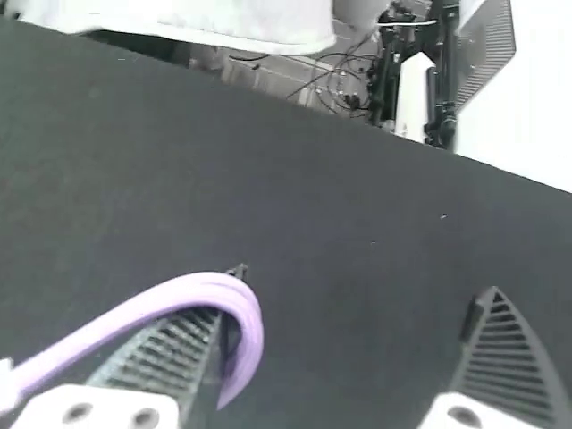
Input: What depth would a depth sensor at the camera report for the point at 403,198, in cm?
Output: 25.6 centimetres
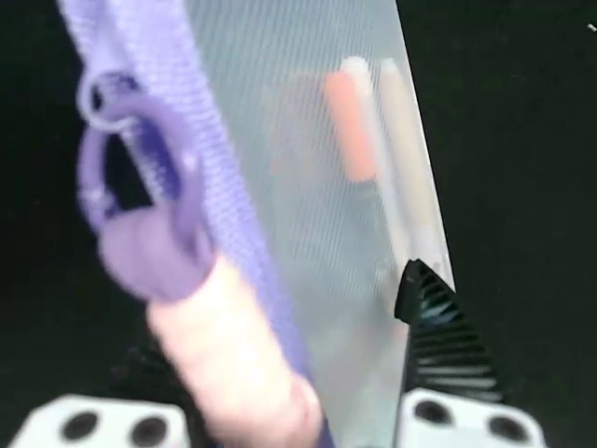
Input: What depth would a depth sensor at the camera report for the point at 429,155, in cm?
Output: 19.2 centimetres
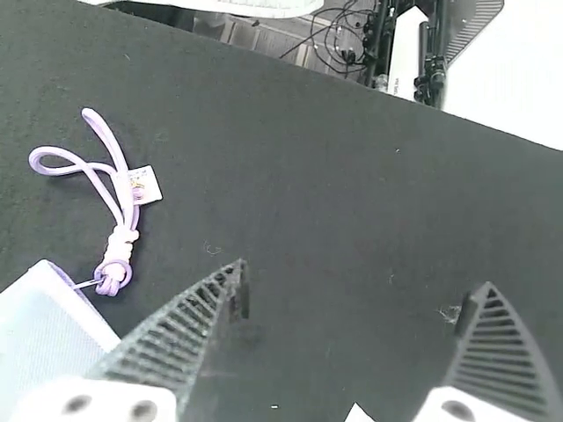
Input: What depth would a depth sensor at the camera report for the point at 419,276, in cm?
Output: 30.9 centimetres
